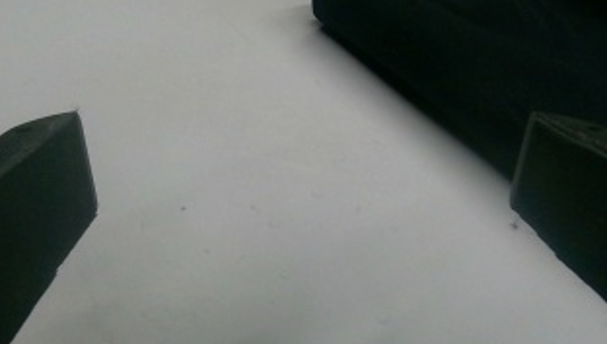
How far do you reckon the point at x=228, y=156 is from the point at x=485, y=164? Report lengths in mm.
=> 120 millimeters or so.
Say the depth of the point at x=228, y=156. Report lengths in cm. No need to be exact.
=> The depth is 18 centimeters.
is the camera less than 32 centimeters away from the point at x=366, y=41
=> yes
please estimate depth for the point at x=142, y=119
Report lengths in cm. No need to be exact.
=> 18 centimeters or so.
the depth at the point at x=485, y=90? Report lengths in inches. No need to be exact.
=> 8 inches, roughly.
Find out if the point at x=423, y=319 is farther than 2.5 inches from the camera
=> yes
